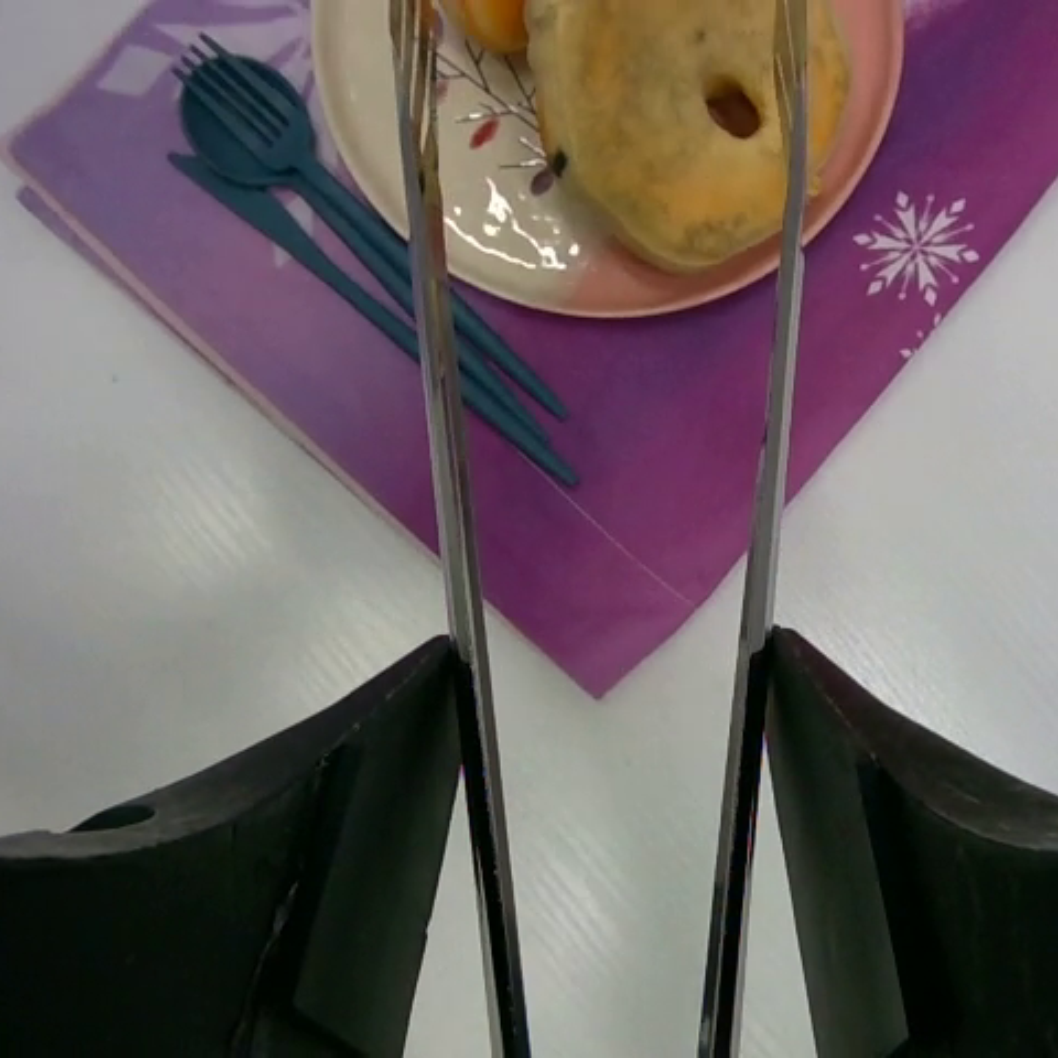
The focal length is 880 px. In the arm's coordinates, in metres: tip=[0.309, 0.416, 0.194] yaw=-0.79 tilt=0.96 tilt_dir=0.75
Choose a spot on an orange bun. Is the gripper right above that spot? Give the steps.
Orange bun: at (497, 31)
Going straight down, the gripper lands at: (610, 628)
Error right in the picture ≈ -0.038 m
Error up in the picture ≈ 0.199 m
Picture right, in the arm's axes = (cos(yaw), sin(yaw)) = (cos(-0.79), sin(-0.79)) = (0.704, -0.710)
Picture up, in the arm's axes = (-sin(yaw), cos(yaw)) = (0.710, 0.704)
Move = error right × picture right + error up × picture up = -0.038 × (0.704, -0.710) + 0.199 × (0.710, 0.704) = (0.115, 0.167) m
Target = tip + move = (0.309, 0.416) + (0.115, 0.167) = (0.424, 0.583) m
Distance to move = √(0.115² + 0.167²) = 0.203 m
Lined up (within 0.02 m)? 0.203 ≥ 0.02, so no
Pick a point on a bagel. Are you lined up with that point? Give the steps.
Bagel: at (653, 89)
Going straight down, the gripper lands at: (610, 628)
Error right in the picture ≈ 0.014 m
Error up in the picture ≈ 0.165 m
Picture right, in the arm's axes = (cos(yaw), sin(yaw)) = (cos(-0.79), sin(-0.79)) = (0.704, -0.710)
Picture up, in the arm's axes = (-sin(yaw), cos(yaw)) = (0.710, 0.704)
Move = error right × picture right + error up × picture up = 0.014 × (0.704, -0.710) + 0.165 × (0.710, 0.704) = (0.127, 0.106) m
Target = tip + move = (0.309, 0.416) + (0.127, 0.106) = (0.436, 0.522) m
Distance to move = √(0.127² + 0.106²) = 0.165 m
Lined up (within 0.02 m)? 0.165 ≥ 0.02, so no
